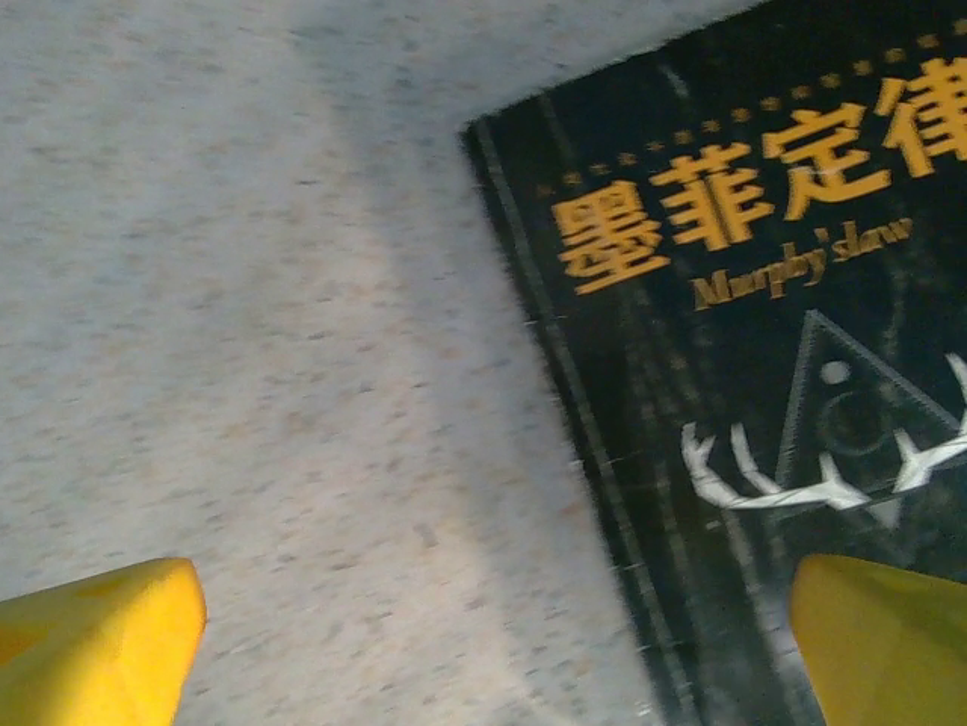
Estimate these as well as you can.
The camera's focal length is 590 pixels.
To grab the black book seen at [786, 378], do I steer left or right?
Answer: right
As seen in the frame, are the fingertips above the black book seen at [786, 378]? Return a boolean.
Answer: false
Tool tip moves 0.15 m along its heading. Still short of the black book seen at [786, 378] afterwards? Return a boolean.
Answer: false
